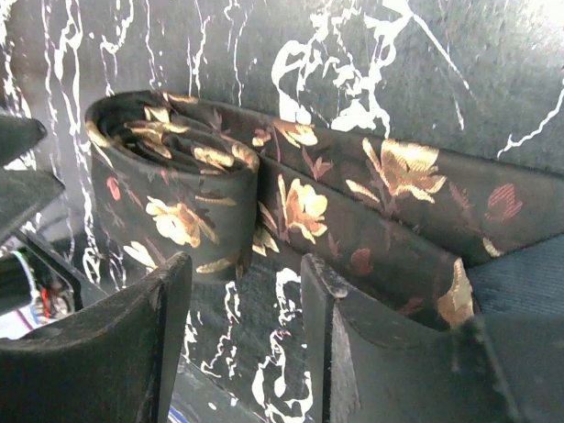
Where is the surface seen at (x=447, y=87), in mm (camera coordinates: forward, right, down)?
(134, 55, -41)

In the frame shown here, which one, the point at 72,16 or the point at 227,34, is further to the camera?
the point at 72,16

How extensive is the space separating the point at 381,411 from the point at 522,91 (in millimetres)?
108

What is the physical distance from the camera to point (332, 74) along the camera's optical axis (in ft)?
0.521

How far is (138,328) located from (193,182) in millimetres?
77

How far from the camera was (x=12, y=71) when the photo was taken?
34.8 cm

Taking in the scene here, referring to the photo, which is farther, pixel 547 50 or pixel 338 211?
pixel 338 211

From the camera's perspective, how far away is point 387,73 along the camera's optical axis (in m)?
0.146

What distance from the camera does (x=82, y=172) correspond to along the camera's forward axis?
31.1cm

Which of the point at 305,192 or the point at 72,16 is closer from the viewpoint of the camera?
the point at 305,192

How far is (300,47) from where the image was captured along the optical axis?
0.165 m

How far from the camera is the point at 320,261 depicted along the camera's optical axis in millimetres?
133

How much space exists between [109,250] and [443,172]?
0.880ft

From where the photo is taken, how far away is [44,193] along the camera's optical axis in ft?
0.571

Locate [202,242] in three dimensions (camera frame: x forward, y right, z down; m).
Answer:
(0.164, -0.033, 0.013)

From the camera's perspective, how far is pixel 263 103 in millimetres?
183

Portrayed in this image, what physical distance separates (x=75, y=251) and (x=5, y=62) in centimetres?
18.7

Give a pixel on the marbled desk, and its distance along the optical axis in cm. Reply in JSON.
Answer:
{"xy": [444, 64], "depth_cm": 13.4}
